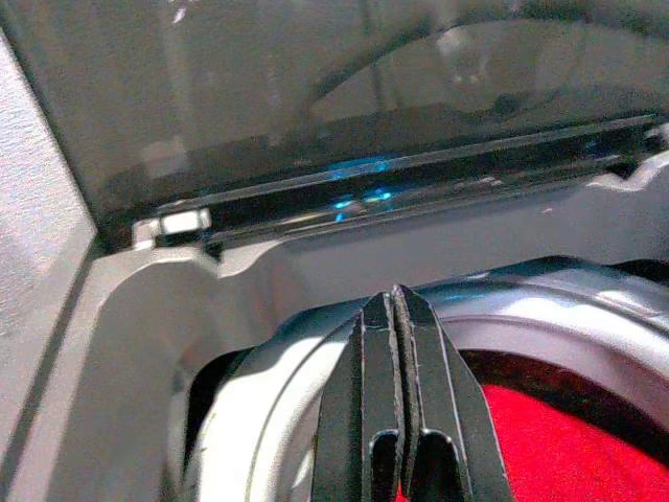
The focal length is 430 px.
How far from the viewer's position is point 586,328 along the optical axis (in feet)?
1.261

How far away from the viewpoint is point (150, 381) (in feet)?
0.771

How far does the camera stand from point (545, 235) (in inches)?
12.72

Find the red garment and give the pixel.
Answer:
(555, 438)

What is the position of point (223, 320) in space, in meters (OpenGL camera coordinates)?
(-0.075, -0.047, -0.275)

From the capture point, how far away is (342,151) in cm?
27.7

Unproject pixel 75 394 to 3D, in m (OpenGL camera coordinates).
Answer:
(-0.113, -0.063, -0.181)

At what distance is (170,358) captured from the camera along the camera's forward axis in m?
0.253

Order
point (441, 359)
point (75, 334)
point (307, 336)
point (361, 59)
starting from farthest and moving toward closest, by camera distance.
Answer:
point (307, 336)
point (361, 59)
point (75, 334)
point (441, 359)

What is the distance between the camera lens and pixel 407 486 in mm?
74

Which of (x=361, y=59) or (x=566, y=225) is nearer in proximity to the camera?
(x=361, y=59)

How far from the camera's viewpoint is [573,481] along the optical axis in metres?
0.341

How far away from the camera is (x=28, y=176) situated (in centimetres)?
38.7

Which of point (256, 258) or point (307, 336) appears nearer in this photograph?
point (256, 258)

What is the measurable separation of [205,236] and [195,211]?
0.64 inches

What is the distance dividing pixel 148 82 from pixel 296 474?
1.057 feet

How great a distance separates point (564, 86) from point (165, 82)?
255mm

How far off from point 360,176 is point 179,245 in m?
0.120
